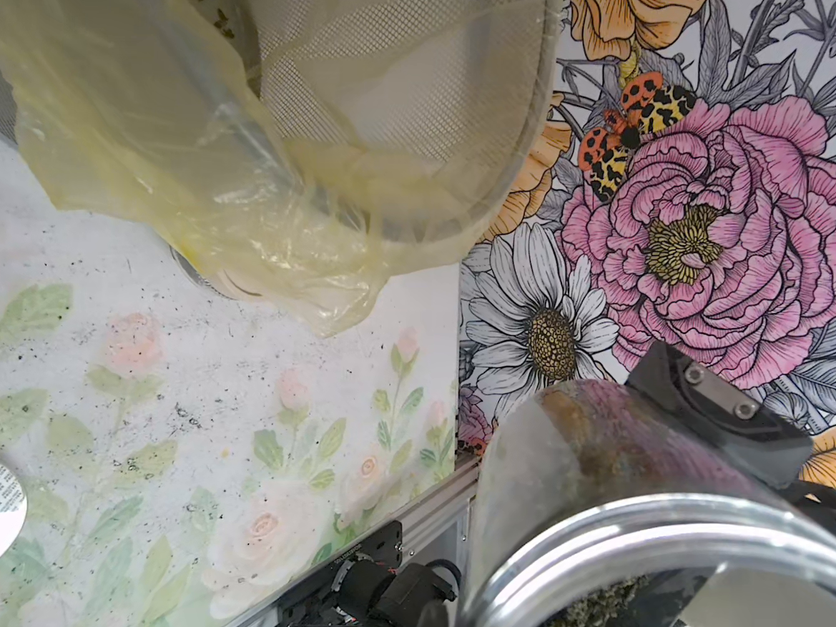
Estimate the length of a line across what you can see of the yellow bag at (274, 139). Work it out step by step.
Real size: about 23.0 cm
Endpoints: (16, 139), (533, 139)
Apparent size = 533 - 16 = 517 px
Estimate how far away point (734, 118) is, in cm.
57.2
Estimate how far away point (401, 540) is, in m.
0.640
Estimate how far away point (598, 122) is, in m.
0.659
